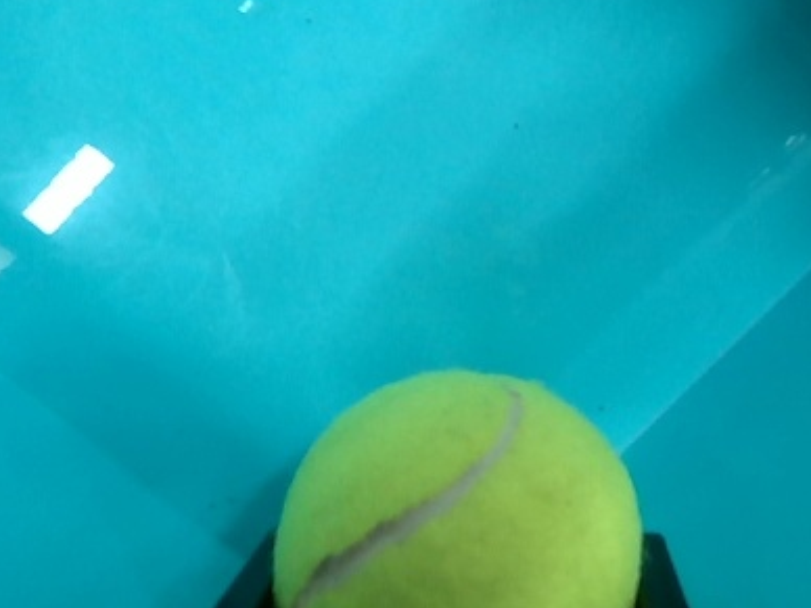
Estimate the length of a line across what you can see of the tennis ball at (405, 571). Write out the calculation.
Physical span ≈ 5.9 cm
Edge pixels: (274, 571), (638, 571)
Span in the image = 638 − 274 = 364 px
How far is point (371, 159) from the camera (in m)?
0.207
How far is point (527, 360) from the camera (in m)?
0.227
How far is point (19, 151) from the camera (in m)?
0.192
